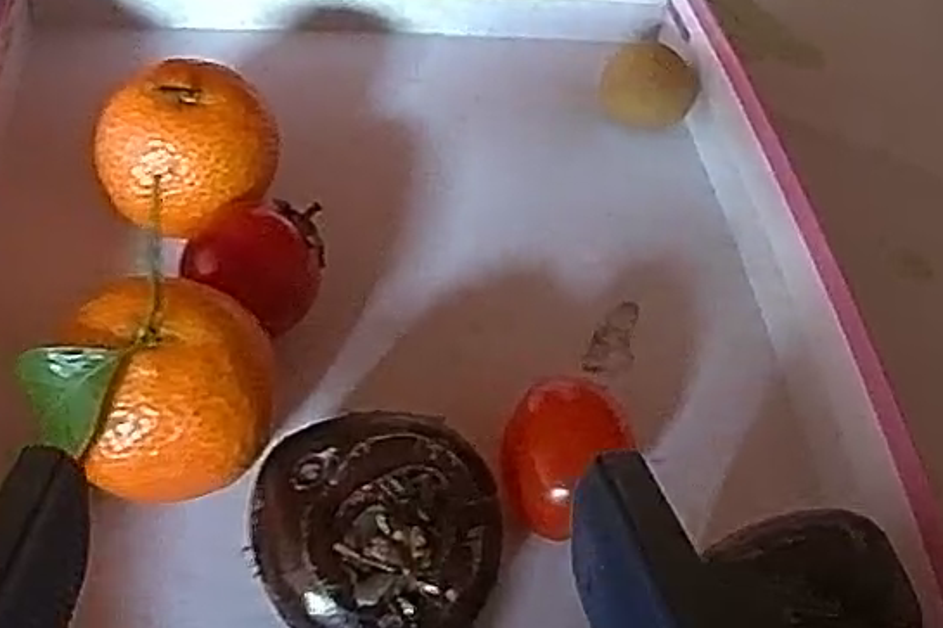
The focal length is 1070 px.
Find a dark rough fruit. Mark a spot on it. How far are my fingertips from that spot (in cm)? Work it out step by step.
Where the fingertips would meet: at (324, 467), depth ≈ 13.1 cm
Dark rough fruit: at (378, 523), depth ≈ 16.6 cm
Forward = object depth - fingertip depth = 16.6 - 13.1 = 3.5 cm
Right of the fingertips ≈ 0.9 cm
Down from the fingertips ≈ 1.9 cm
Total distance = √(forward² + right² + down²) = √(3.5² + 0.9² + 1.9²) = 4.1 cm
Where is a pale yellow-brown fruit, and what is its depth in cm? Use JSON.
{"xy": [646, 78], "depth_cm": 26.4}
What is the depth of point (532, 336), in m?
0.23
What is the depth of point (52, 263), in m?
0.23
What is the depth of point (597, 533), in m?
0.11
